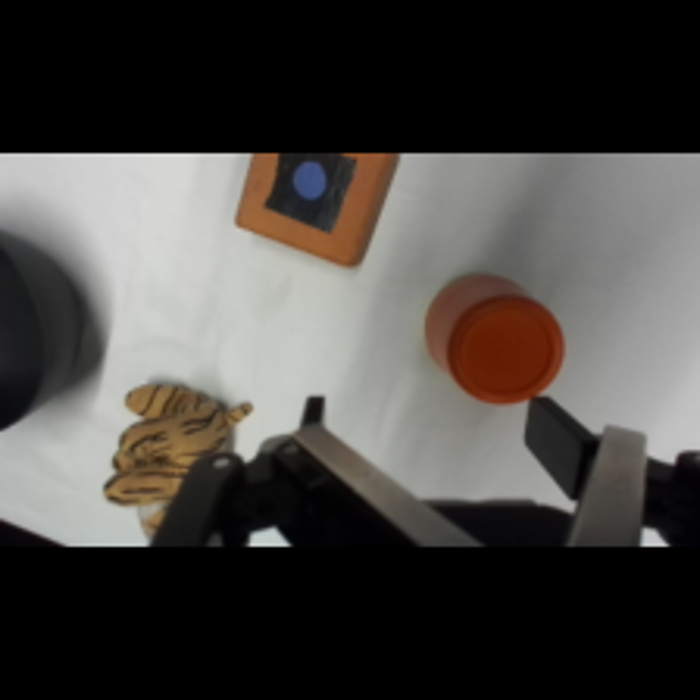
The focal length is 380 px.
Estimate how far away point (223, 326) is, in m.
0.32
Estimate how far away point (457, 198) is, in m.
0.27
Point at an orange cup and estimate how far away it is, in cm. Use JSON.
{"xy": [501, 345], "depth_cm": 20.9}
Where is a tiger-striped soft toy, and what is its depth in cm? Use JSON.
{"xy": [179, 426], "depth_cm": 27.6}
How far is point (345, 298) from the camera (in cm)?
29.6
